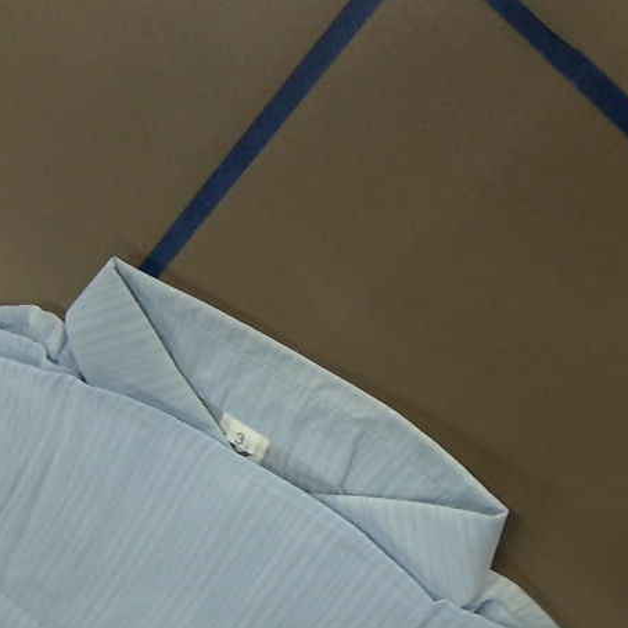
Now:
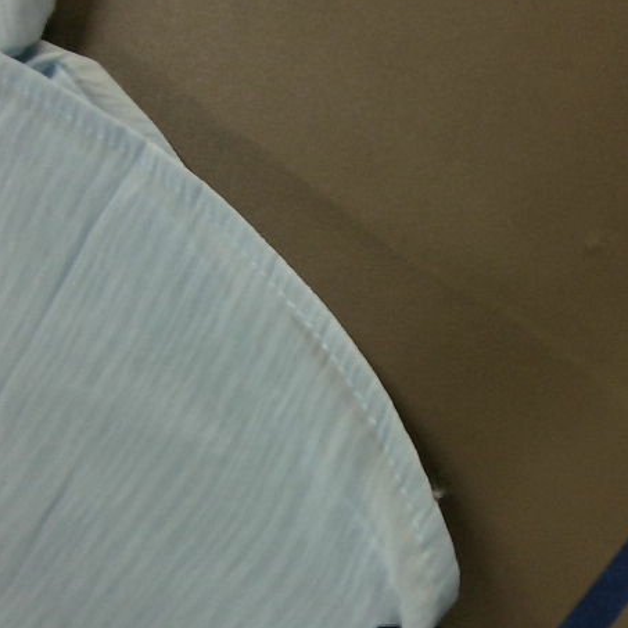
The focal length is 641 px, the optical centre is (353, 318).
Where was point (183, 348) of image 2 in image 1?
out of view
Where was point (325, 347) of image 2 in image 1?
out of view
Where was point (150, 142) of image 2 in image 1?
out of view
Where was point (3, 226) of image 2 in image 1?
out of view
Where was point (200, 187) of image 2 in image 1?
out of view
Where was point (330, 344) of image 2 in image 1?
out of view
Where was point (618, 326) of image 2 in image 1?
out of view
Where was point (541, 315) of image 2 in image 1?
out of view
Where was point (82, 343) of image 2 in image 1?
out of view
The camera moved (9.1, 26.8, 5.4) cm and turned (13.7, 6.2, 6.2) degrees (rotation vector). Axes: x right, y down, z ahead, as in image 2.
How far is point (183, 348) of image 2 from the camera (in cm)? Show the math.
Same point in image 1: out of view, so can't triangulate
Depth by eye ≈ 18.3 cm
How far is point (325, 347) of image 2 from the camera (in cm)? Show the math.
Same point in image 1: out of view, so can't triangulate
Depth by eye ≈ 17.0 cm
